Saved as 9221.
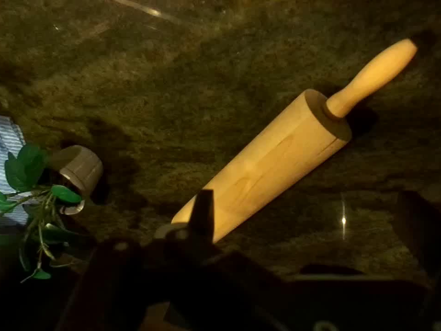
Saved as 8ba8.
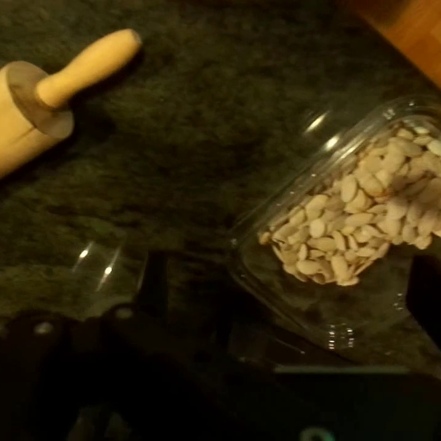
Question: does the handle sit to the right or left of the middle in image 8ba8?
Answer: left

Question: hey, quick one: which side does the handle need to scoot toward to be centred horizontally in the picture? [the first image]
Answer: left

